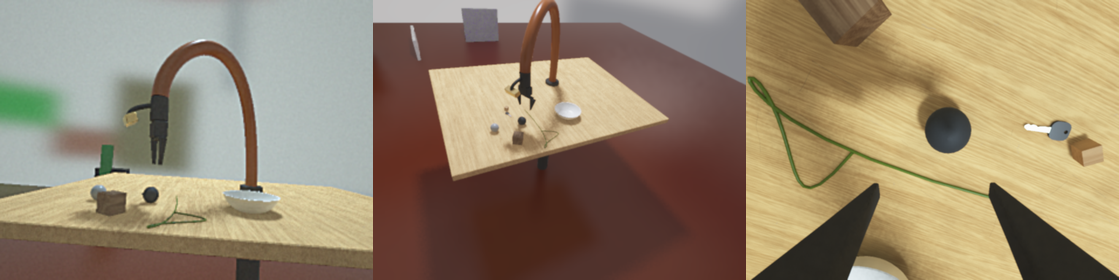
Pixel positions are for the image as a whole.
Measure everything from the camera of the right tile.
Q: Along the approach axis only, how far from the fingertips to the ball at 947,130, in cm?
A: 5.9 cm or so.
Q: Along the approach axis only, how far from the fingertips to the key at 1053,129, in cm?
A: 9.3 cm or so.
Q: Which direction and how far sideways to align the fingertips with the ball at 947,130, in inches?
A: Roughly 0.5 in right for the ball at 947,130.
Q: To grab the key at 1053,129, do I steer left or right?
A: Right.
